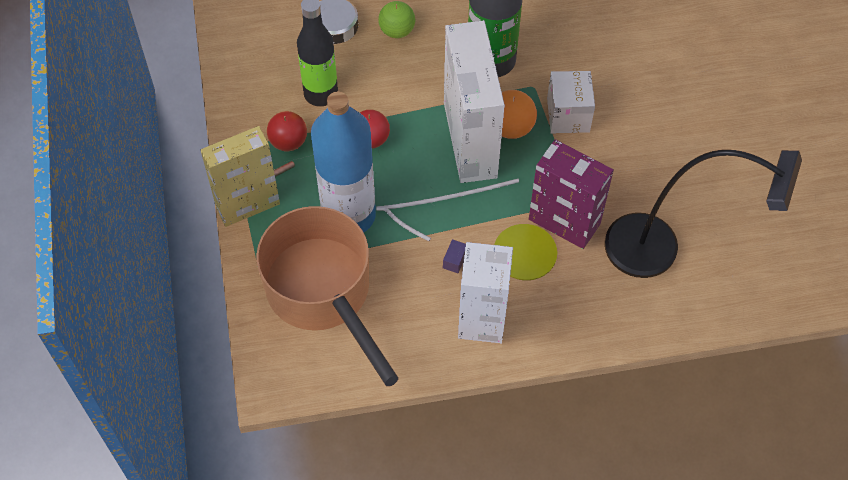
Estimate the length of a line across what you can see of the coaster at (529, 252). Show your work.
Physical size ~ 9.7 cm
Opposite edges: (515, 225), (541, 276)
Apparent size = sqrt((541 - 515)**2 + (276 - 225)**2) = 57 px
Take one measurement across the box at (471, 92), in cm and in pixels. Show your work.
Physical size ~ 26.1 cm
Opposite edges: (462, 23), (484, 179)
Apparent size = sqrt((484 - 462)**2 + (179 - 23)**2) = 158 px
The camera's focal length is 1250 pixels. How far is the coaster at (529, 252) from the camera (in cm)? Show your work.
Depth = focal length * physical size / apparent size = 1250 * 9.7 / 57 = 212.7 cm
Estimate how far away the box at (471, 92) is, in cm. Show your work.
Depth = focal length * physical size / apparent size = 1250 * 26.1 / 158 = 206.5 cm
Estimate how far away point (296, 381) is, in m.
1.889
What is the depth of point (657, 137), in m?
2.113
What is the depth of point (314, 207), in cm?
193.1
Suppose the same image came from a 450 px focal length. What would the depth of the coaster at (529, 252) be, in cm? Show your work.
Depth = focal length * physical size / apparent size = 450 * 9.7 / 57 = 76.6 cm
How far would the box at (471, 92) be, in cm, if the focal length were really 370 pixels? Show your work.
Depth = focal length * physical size / apparent size = 370 * 26.1 / 158 = 61.1 cm
